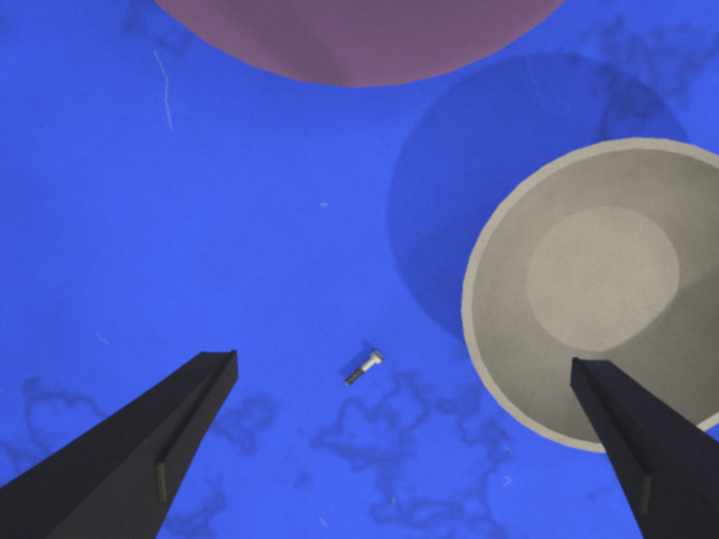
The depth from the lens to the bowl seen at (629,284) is 214 millimetres.
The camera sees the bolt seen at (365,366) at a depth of 229 millimetres.
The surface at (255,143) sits 218 millimetres from the camera.
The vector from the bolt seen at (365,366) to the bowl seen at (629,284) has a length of 94 millimetres.
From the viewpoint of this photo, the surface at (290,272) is 228 millimetres away.
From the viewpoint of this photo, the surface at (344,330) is 231 millimetres away.
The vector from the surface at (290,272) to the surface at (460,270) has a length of 58 millimetres.
